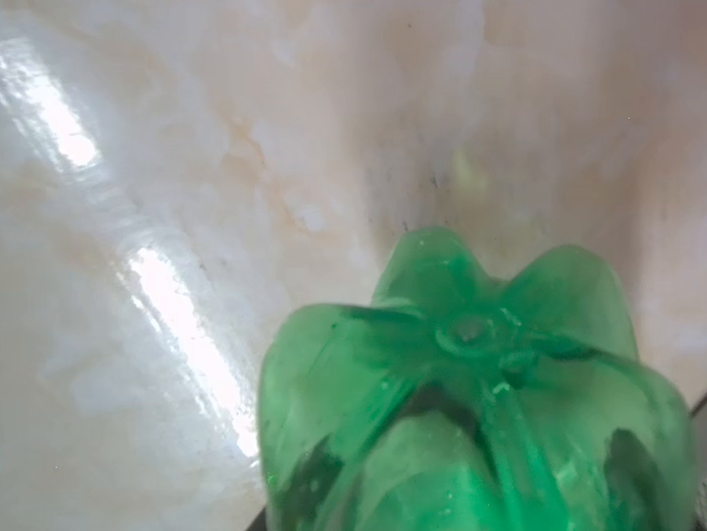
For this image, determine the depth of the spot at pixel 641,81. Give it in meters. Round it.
The spot at pixel 641,81 sits about 0.10 m away.
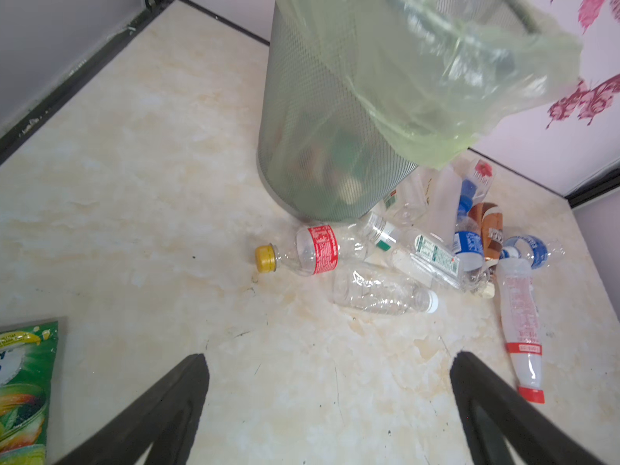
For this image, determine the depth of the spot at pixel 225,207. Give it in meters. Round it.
The spot at pixel 225,207 sits about 0.37 m away.
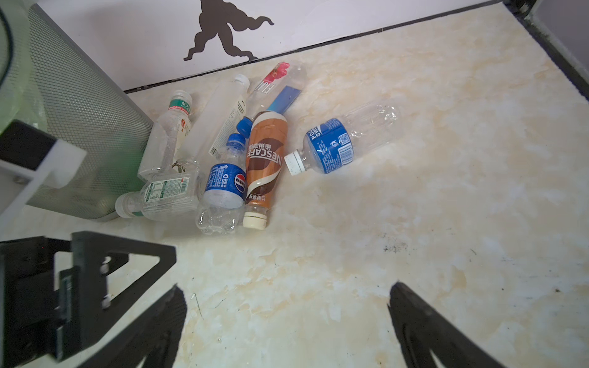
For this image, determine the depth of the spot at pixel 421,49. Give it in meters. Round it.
The spot at pixel 421,49 sits about 0.39 m away.
